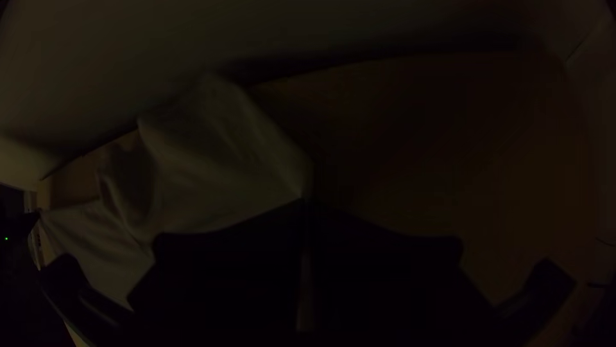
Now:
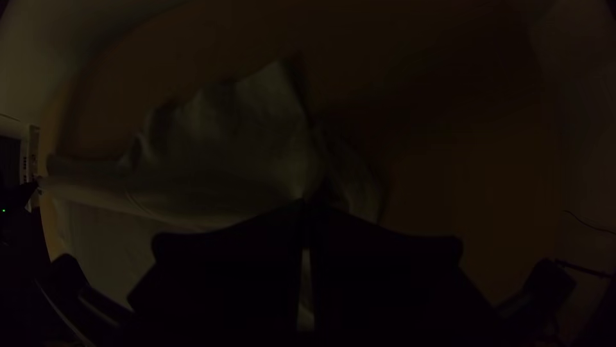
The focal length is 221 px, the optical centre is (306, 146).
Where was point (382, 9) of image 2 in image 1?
[442, 176]
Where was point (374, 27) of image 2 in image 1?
[428, 222]
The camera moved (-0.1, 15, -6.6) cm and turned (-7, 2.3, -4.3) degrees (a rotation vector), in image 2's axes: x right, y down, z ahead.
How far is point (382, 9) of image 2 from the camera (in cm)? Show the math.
In image 1: (442, 176)
Lens distortion: too large to triangulate
Estimated depth ≈ 18.6 cm
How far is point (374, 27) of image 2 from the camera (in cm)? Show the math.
In image 1: (428, 222)
Lens distortion: too large to triangulate
Estimated depth ≈ 18.4 cm
